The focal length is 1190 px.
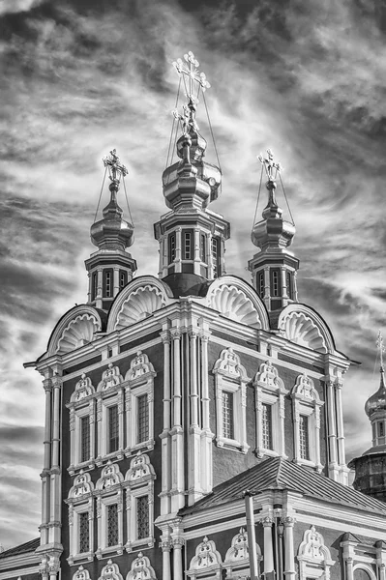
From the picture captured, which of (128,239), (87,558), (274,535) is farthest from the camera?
(128,239)

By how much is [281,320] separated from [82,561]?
8.88 meters

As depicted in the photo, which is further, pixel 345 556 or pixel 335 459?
pixel 335 459

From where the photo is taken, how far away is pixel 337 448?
34.5 metres

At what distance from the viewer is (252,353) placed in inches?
1303

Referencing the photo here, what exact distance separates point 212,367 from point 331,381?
16.2 feet

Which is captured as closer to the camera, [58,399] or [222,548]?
[222,548]

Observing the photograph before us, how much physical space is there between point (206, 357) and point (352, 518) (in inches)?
234

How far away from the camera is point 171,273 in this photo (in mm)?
33688

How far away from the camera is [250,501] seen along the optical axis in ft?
70.3

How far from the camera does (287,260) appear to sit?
3725 cm

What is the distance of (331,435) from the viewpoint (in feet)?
113

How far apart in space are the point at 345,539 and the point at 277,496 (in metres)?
2.45

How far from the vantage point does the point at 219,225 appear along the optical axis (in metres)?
35.4

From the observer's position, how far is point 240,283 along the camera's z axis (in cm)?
3331

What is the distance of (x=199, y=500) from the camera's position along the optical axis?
29.7 metres

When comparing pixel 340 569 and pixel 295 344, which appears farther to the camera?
pixel 295 344

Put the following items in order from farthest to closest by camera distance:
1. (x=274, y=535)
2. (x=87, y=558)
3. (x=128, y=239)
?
(x=128, y=239) → (x=87, y=558) → (x=274, y=535)

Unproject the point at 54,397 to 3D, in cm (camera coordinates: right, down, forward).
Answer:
(-408, 318, 3497)

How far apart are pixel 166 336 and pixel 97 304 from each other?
4.92 meters

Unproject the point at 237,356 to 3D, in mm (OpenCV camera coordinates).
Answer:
(1221, 1819, 32531)

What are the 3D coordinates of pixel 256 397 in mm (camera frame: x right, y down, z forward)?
(1761, 2974, 32688)

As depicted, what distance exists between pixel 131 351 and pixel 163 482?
13.9 feet
